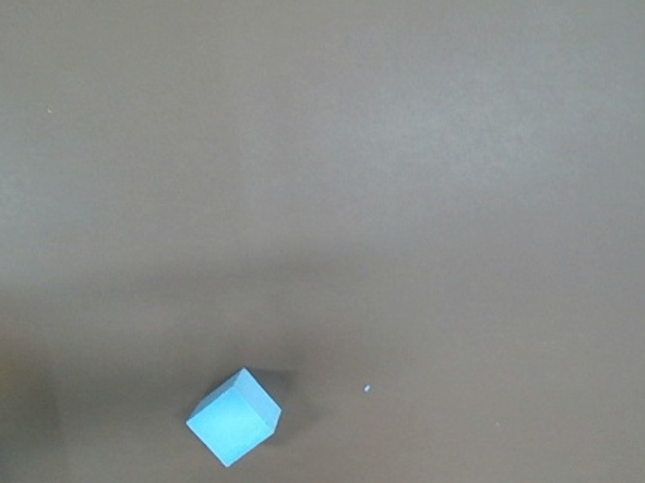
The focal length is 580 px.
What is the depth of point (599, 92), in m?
0.56
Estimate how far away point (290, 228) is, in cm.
57.9
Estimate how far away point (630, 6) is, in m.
0.55
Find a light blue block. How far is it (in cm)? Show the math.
Pixel: (236, 419)
Edges: (206, 444), (266, 392)
Apparent size = sqrt((266 - 206)**2 + (444 - 392)**2) = 79 px
Real size ~ 7.6 cm
Depth = focal length * real size / apparent size = 580 * 7.6 / 79 = 55.8 cm
